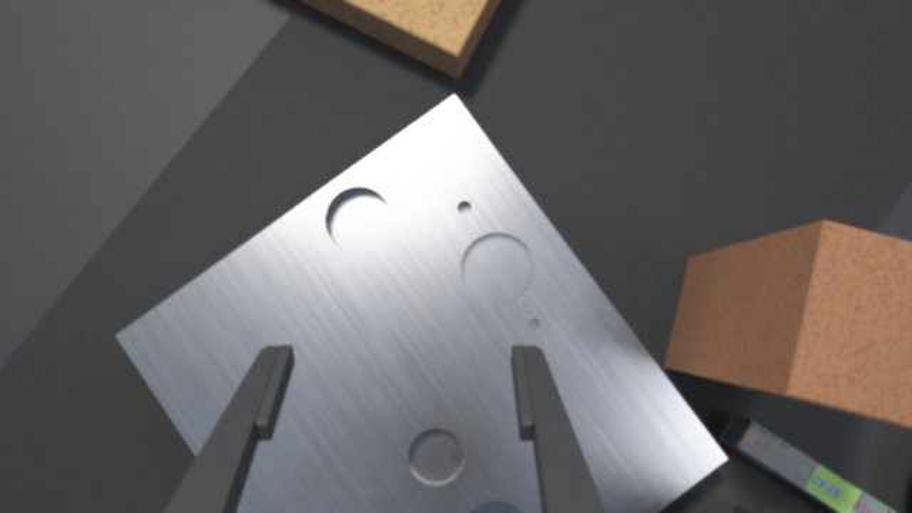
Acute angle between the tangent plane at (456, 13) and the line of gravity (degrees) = 90
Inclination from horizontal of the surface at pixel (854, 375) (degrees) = 0
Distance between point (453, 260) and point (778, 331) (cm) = 12
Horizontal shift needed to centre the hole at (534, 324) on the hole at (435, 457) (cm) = 7
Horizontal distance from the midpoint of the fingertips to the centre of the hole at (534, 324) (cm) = 4
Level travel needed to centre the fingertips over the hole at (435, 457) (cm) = 5
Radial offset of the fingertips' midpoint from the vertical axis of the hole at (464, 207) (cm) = 5
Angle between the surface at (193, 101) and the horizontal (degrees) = 0
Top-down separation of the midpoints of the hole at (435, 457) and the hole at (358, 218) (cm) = 10
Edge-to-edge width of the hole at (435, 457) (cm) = 2
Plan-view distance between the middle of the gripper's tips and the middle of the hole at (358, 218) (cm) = 6
